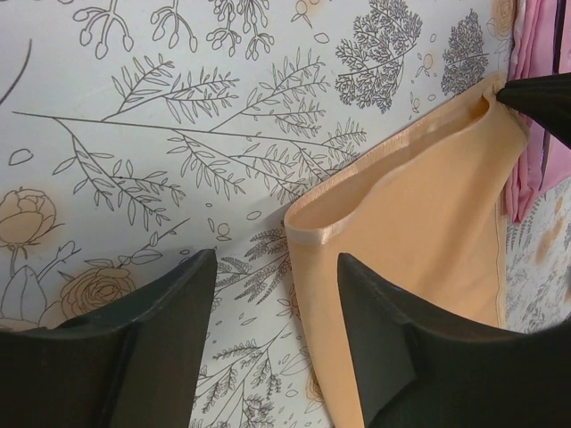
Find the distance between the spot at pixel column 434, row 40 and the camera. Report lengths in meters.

Depth: 0.212 m.

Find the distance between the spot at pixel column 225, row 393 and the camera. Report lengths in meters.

Depth: 0.184 m.

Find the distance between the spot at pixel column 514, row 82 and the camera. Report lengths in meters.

Depth: 0.256 m.

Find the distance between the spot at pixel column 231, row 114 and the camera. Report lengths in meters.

Depth: 0.147 m.

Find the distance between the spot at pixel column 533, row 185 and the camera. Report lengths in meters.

Depth: 0.309 m.

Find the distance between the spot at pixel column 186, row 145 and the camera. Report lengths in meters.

Depth: 0.139 m.

